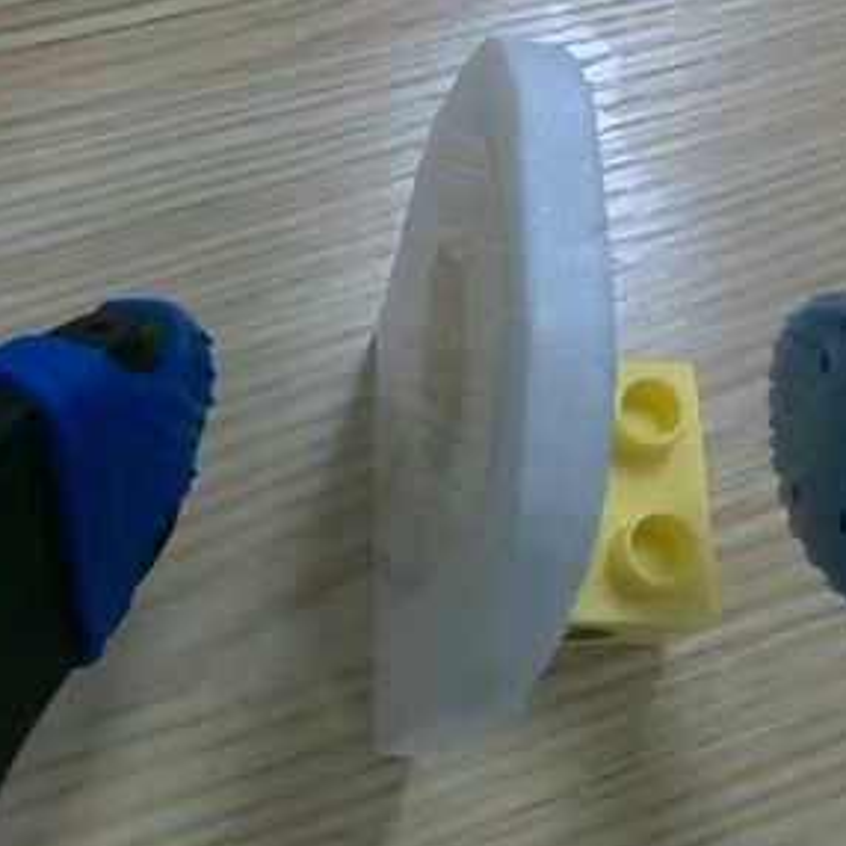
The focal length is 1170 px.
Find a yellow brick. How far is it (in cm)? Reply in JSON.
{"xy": [649, 590], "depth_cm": 13.8}
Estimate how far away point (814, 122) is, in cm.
18.9
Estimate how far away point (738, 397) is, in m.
0.169
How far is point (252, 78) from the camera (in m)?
0.184
